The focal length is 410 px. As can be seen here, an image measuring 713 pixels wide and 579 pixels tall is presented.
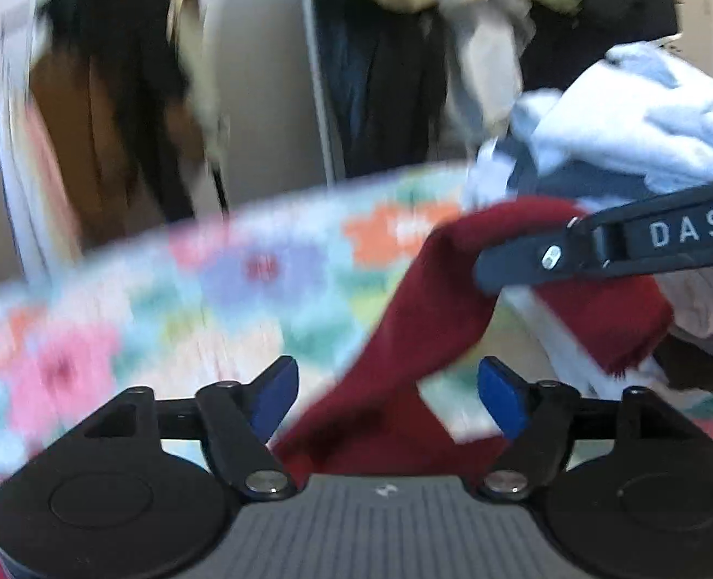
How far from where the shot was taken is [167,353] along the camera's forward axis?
0.352 metres

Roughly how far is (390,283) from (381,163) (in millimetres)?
586

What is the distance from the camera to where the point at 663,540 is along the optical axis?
0.125 ft

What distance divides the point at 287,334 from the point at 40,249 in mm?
704

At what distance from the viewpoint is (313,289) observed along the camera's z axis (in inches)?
16.73

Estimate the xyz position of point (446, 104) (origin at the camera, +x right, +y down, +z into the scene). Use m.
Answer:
(0.231, -0.483, 0.973)

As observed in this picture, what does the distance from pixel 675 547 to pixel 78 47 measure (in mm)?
963

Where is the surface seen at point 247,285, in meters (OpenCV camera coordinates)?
(-0.120, -0.004, 0.441)

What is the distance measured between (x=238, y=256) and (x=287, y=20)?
30.94 inches

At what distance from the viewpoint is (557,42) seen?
2.950 ft

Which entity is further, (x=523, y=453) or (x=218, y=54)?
(x=218, y=54)

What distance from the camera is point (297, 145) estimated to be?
3.479 feet

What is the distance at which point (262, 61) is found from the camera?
3.051 ft

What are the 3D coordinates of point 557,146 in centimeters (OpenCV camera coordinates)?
(12.0, -8.5, 21.3)

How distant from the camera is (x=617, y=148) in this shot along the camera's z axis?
18.7 cm

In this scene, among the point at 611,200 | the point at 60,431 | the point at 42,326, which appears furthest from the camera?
the point at 42,326

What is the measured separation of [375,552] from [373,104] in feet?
3.024

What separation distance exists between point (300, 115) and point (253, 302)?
0.787 m

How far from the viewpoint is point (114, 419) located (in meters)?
0.080

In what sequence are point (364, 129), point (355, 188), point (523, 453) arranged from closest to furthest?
1. point (523, 453)
2. point (355, 188)
3. point (364, 129)

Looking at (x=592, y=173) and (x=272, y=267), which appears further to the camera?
(x=272, y=267)

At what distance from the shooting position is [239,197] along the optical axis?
103.3cm

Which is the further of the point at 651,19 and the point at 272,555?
the point at 651,19
